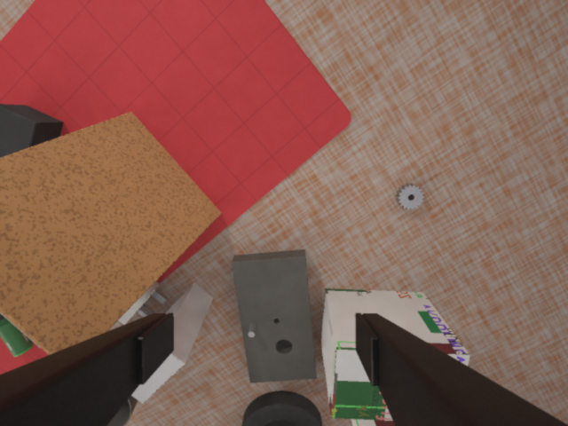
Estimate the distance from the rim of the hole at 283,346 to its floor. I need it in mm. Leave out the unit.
11

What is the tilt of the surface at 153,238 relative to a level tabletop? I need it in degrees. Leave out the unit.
67

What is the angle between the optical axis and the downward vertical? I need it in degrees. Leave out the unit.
16

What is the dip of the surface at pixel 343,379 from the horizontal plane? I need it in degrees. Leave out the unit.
0

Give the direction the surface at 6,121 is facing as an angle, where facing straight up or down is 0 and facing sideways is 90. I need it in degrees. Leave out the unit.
0

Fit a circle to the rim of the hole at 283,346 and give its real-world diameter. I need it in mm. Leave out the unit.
17

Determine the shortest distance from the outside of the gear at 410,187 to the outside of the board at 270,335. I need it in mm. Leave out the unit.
96

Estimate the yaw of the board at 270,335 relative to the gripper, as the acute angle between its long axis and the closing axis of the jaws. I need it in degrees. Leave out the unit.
85

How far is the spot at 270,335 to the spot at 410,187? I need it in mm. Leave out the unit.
193

